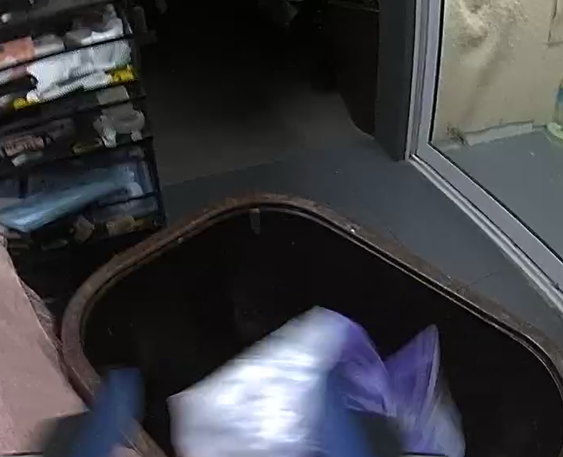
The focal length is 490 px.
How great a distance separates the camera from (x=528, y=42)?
5.069 ft

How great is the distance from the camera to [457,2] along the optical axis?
1.350 meters

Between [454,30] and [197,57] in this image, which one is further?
[197,57]

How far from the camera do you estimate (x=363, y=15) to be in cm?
177.4

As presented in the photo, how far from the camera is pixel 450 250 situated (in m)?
1.313

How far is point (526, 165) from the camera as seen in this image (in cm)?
156.9

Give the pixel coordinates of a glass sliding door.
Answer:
(541, 35)

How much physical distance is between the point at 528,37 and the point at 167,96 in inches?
64.78

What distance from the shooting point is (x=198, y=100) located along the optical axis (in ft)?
7.320

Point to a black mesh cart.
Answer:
(31, 99)

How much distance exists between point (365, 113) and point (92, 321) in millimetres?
1847

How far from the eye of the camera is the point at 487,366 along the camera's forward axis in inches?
11.44

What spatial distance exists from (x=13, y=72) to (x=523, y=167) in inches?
61.82

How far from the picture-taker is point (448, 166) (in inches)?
60.04

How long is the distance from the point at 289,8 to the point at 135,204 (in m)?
1.472

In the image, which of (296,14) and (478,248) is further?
(296,14)

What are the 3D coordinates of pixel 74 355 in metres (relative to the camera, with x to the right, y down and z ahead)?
(-0.117, 0.072, 0.256)

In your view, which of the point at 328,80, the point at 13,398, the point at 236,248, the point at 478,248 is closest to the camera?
the point at 13,398

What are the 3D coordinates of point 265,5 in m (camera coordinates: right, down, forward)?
(-0.046, -0.952, 1.940)
